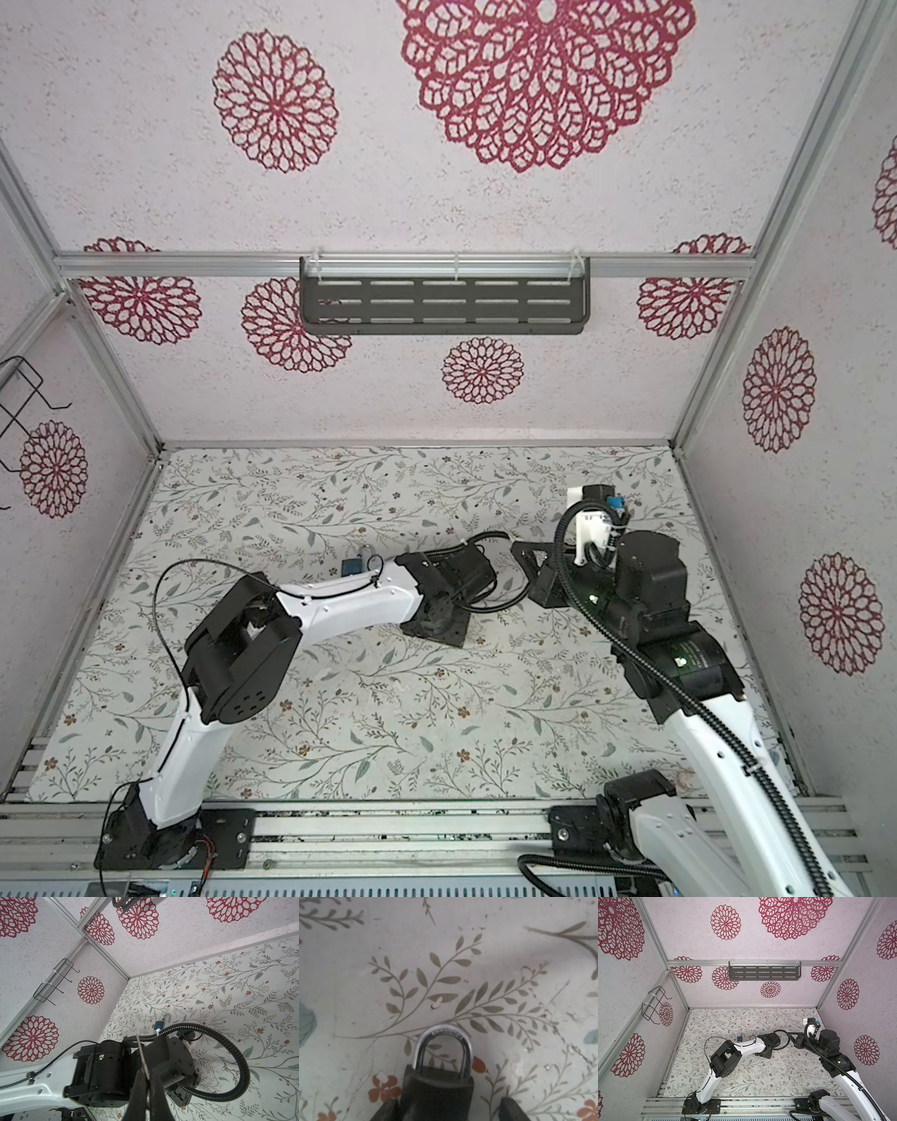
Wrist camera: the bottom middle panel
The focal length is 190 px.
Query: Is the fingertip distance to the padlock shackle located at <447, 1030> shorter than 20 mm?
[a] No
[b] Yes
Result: [a]
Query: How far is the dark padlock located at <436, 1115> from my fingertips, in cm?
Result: 1.6 cm
